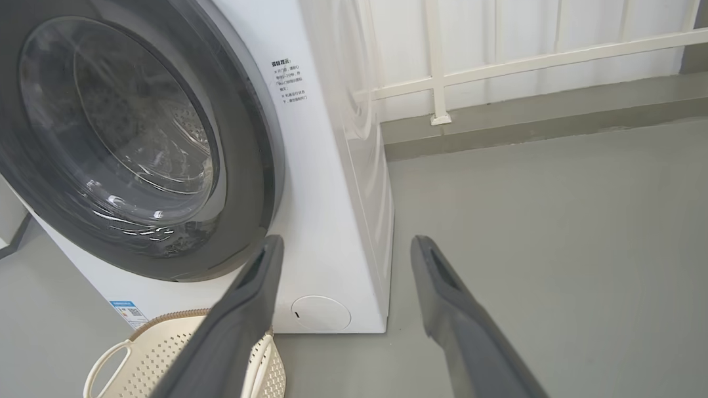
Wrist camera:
range to the spot at (602, 248) (cm) = 66.6
range to the spot at (674, 136) (cm) = 96.7
range to the spot at (68, 157) (cm) = 46.5
